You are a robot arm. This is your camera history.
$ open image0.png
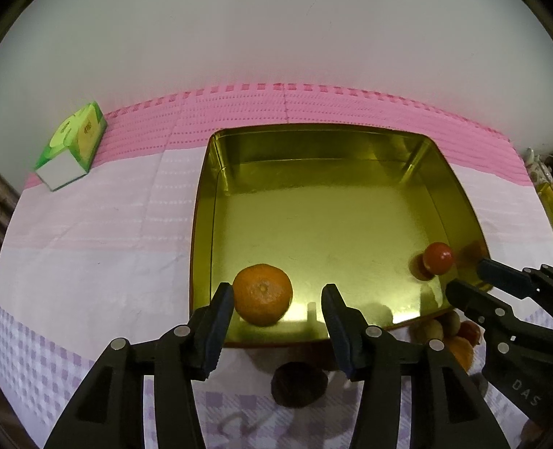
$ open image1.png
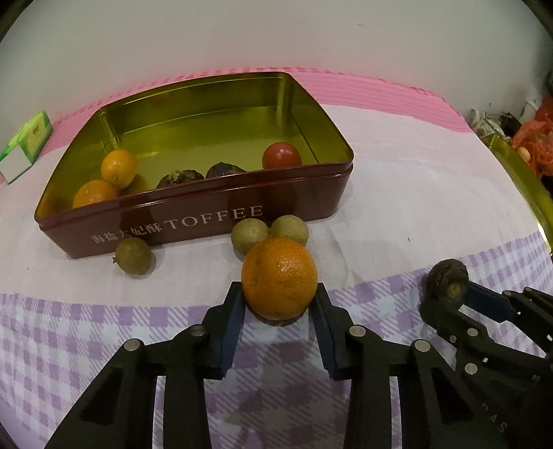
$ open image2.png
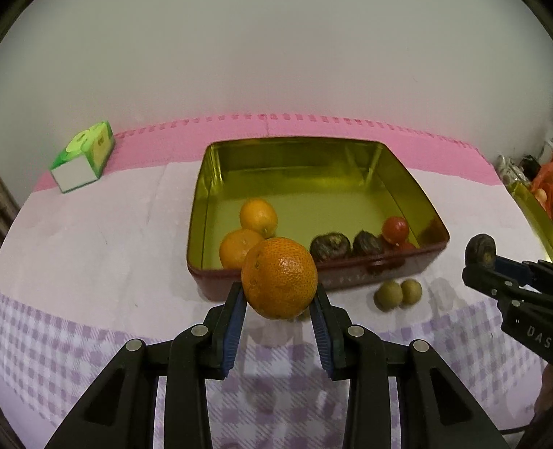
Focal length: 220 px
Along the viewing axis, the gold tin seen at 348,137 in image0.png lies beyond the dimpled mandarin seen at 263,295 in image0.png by 7.1 cm.
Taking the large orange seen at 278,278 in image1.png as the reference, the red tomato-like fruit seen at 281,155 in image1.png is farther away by 6.0 cm.
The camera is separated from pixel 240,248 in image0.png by 18.3 cm.
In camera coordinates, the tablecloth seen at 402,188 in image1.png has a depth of 18.7 cm.
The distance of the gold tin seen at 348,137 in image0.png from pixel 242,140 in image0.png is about 10.4 cm.
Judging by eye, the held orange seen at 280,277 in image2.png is 9.6 cm from the camera.
